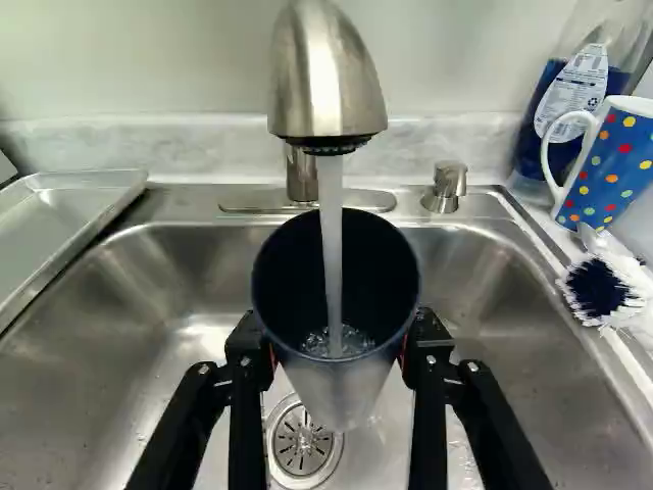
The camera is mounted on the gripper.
The dotted blue mug located at (612,163) is at a depth of 24.7 centimetres.
From the camera, the steel sink located at (122,296) is more distant than the brush located at (597,288) by 13.5 centimetres.
The drain located at (303,444) is at a depth of 33.9 centimetres.
